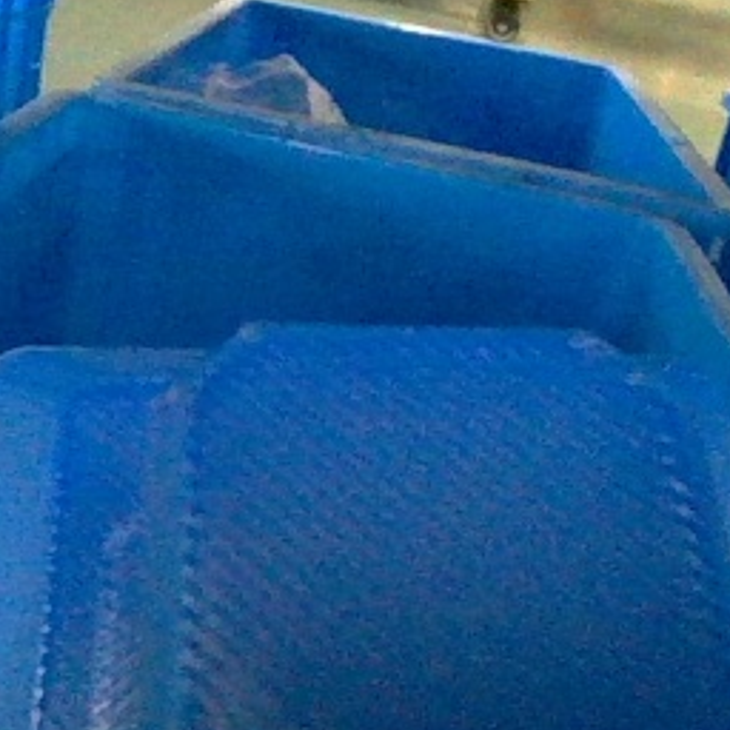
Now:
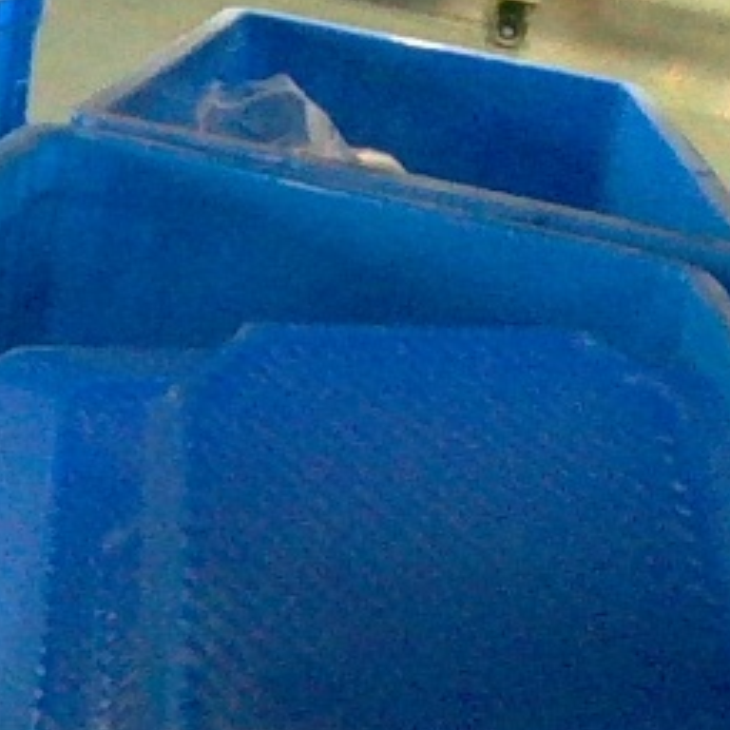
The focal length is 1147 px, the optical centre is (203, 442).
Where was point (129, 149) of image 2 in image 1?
[147, 114]
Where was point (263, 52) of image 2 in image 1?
[268, 35]
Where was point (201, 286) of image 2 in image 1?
[213, 241]
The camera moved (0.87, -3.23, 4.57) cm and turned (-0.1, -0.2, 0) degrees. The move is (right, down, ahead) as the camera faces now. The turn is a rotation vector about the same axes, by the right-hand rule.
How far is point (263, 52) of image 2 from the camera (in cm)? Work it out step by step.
Same point in image 1: (268, 35)
Lens distortion: small
Corrected for the turn = (268, 35) rotated by (0.1, 0.2, 0) degrees = (272, 33)
Shift in y = 33 - 52 = -19 px
Pixels from centre = 33 - 442 = -409 px
Depth = (focal length * move down - pixels from centre * move ahead) / shift = (1147 * (-3.23) - (-409) * 4.57) / (-19) = (-3704.81 - (-1869.13)) / (-19) = -1835.68 / (-19) = 96.6 cm
